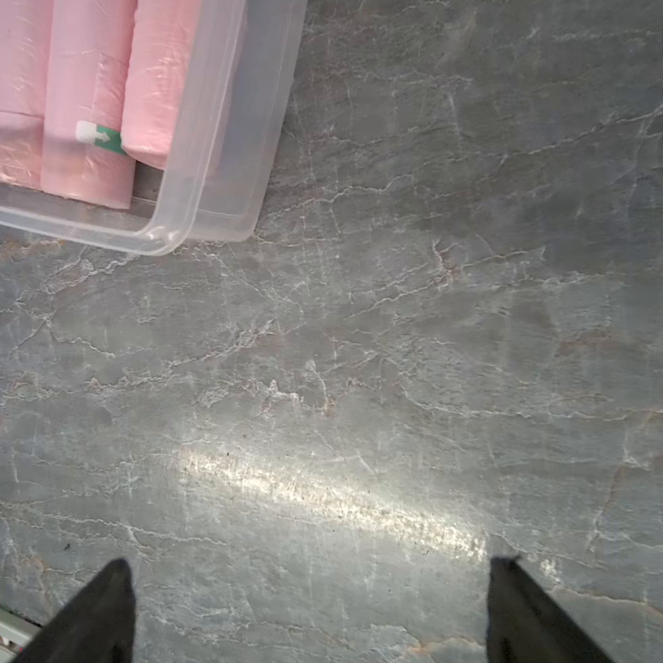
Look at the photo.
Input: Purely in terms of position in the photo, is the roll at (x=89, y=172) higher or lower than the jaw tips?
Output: Higher
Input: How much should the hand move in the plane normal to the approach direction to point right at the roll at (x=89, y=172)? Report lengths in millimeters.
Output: Left 111 millimeters, up 53 millimeters
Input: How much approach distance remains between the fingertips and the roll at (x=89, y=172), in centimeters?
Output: 17.7 centimeters
